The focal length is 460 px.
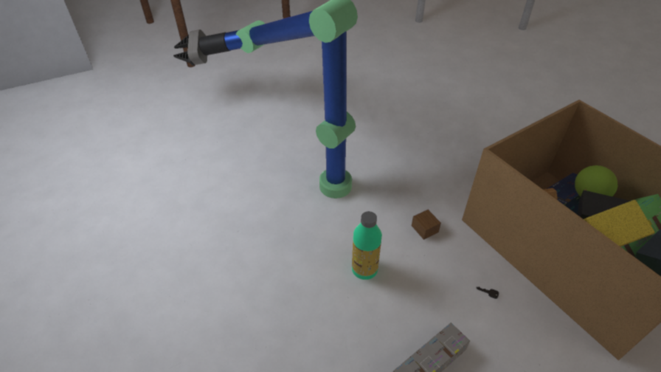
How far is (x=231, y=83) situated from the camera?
58.21 inches

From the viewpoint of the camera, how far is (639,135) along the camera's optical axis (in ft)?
3.112

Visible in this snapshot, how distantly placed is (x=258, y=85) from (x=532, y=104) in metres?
0.840

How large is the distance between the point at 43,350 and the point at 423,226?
2.588 ft

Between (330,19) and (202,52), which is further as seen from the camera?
(202,52)

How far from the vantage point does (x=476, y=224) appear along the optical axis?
103.9 cm

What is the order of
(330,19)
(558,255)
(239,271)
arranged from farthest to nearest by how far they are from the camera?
(239,271)
(558,255)
(330,19)

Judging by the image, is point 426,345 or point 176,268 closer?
point 426,345

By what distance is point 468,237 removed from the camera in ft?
3.430

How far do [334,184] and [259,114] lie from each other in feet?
1.286

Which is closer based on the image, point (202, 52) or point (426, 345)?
point (426, 345)

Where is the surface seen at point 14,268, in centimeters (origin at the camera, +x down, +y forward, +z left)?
(17.6, 99.4, 67.6)

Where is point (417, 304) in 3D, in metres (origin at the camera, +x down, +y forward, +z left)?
(0.237, 0.928, -0.175)

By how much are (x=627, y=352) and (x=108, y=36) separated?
1.807 m

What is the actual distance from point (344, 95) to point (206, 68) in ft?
2.524

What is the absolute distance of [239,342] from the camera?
0.875 metres

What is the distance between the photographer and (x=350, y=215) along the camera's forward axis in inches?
43.03

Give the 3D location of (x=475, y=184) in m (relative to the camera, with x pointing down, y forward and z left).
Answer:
(-0.002, 0.988, -0.308)

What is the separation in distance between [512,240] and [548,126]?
269 mm

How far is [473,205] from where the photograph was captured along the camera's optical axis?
3.347 feet

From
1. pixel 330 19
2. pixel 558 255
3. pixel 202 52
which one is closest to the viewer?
pixel 330 19

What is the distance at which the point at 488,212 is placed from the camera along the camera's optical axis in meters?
0.989

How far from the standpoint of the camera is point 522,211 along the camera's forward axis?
2.955 feet
